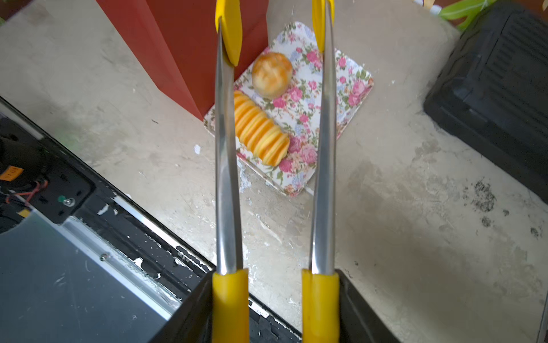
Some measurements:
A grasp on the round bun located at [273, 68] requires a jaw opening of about 7 cm.
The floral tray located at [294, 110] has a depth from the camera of 38 cm.
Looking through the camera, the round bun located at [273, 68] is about 34 cm away.
